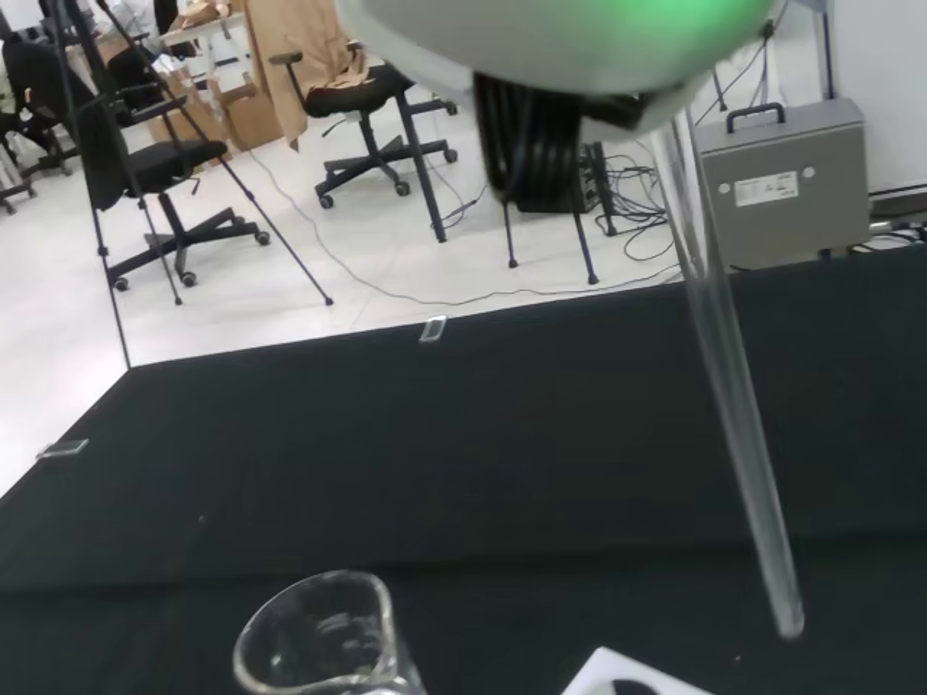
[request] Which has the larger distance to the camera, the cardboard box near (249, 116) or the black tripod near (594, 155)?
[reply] cardboard box
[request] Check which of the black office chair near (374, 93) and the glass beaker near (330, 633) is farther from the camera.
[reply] black office chair
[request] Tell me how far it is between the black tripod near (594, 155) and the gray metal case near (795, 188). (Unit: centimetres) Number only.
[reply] 97.3
